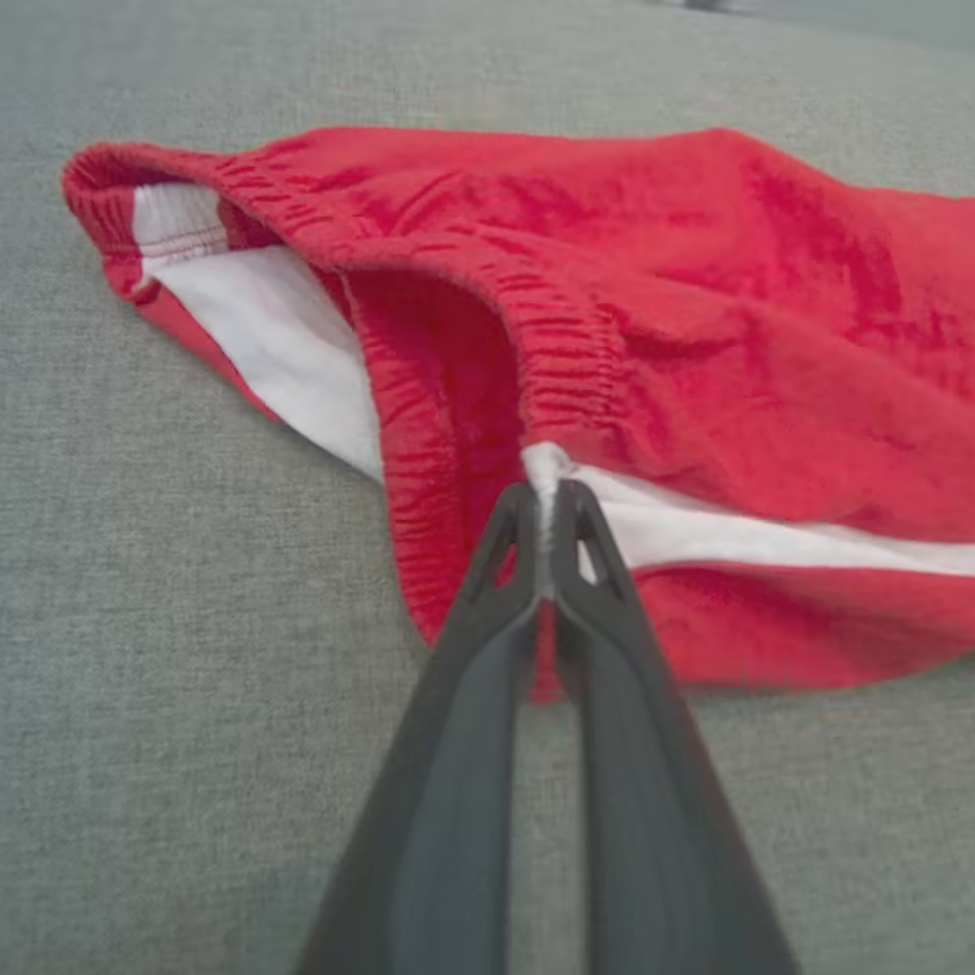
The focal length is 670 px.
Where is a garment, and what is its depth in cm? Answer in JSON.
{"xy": [932, 415], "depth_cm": 16.0}
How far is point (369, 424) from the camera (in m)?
0.16
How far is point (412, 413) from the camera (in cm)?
15.1
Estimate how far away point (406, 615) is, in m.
0.15
